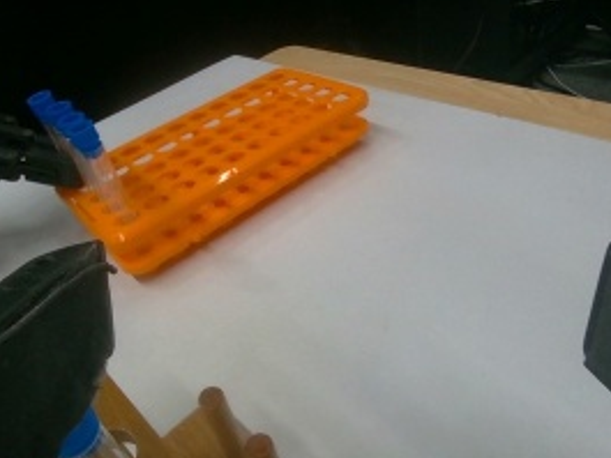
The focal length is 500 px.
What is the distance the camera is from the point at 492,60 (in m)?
1.606

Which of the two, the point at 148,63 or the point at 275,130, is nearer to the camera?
the point at 275,130

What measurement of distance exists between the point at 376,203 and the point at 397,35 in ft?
4.641

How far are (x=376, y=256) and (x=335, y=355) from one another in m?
0.082

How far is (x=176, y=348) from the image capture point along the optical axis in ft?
0.989

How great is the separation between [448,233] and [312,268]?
0.094 metres

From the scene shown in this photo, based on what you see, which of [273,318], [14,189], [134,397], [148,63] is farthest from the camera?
[148,63]

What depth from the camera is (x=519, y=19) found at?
1.655m

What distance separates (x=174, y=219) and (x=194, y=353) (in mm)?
97

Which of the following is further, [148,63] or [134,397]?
[148,63]

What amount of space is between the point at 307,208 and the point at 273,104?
10.7cm

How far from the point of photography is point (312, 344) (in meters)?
0.287

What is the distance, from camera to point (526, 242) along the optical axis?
1.043 ft

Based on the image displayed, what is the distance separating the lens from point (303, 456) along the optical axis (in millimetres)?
236

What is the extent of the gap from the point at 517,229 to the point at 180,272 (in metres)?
0.231

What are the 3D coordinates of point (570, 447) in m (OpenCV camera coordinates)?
(0.115, 0.095, 0.217)

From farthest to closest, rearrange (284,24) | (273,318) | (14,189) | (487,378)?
(284,24) → (14,189) → (273,318) → (487,378)

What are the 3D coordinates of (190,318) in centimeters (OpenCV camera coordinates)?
(-7.4, 5.8, 31.9)

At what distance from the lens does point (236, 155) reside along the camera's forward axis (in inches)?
15.03

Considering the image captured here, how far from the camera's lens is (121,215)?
32.9cm

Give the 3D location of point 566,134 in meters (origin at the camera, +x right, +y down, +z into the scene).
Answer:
(0.208, -0.075, 0.402)

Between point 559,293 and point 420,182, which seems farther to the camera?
point 420,182

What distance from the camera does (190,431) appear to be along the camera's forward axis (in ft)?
0.782
